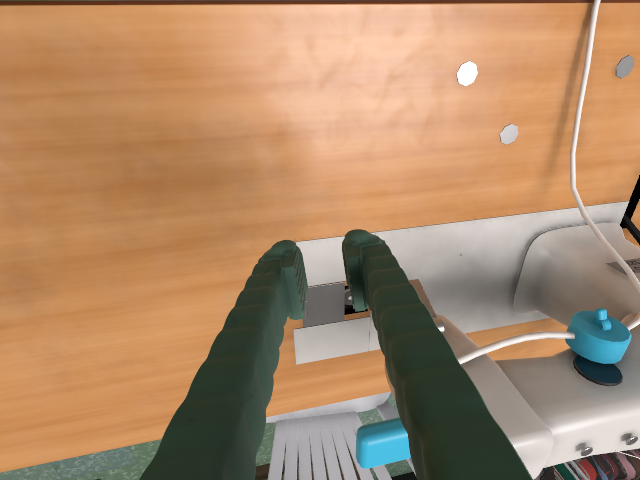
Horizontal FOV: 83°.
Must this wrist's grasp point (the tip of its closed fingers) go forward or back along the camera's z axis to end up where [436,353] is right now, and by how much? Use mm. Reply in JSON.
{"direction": "back", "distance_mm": 127}

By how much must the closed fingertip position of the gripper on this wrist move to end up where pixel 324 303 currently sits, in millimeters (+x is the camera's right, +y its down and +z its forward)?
(2, 57, 196)

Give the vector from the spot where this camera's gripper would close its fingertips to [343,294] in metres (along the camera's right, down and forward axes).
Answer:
(0.025, 0.047, 0.196)

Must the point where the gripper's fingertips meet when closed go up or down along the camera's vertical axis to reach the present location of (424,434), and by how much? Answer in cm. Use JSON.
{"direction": "down", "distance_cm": 2.6}

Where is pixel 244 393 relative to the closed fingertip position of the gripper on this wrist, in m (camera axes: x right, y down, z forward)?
(-0.025, 0.028, -0.126)

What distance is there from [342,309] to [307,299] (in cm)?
4.8

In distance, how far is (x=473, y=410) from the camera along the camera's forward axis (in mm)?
84

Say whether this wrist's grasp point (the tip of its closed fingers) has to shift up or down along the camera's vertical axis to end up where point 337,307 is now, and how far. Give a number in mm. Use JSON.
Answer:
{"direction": "down", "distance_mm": 63}

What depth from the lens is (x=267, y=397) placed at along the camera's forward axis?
5.19 inches

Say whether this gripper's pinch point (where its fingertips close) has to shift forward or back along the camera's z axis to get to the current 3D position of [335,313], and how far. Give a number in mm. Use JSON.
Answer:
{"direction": "forward", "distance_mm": 207}

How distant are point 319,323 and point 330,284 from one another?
0.057m

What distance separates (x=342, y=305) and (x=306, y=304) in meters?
0.046

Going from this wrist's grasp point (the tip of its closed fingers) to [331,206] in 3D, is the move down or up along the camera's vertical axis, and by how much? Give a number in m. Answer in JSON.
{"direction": "up", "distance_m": 0.053}

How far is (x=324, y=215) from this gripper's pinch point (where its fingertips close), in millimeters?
152

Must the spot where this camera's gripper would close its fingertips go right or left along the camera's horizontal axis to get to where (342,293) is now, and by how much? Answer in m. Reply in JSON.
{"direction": "right", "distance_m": 0.024}

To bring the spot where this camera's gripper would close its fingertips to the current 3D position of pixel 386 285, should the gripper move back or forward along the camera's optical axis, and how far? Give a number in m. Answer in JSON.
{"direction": "back", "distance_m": 0.074}

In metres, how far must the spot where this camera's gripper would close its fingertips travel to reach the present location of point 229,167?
0.158

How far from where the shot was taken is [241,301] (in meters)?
0.166

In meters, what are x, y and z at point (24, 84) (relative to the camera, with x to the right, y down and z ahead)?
(-0.223, -0.117, 0.274)

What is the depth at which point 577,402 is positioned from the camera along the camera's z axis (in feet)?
0.900
